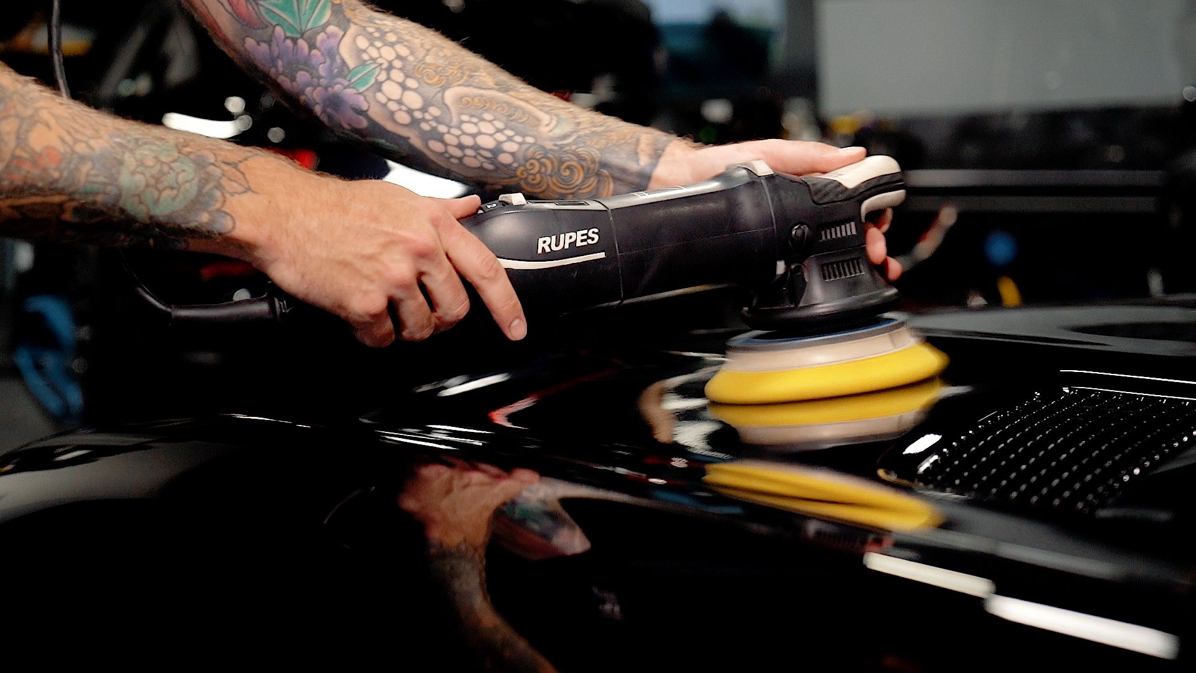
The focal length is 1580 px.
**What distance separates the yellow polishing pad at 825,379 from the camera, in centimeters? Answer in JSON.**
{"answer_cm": 100.8}

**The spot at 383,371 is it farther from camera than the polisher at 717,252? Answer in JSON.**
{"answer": true}

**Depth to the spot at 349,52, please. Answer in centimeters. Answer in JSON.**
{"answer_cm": 138.0}

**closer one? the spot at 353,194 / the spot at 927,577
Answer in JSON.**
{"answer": "spot at 927,577"}

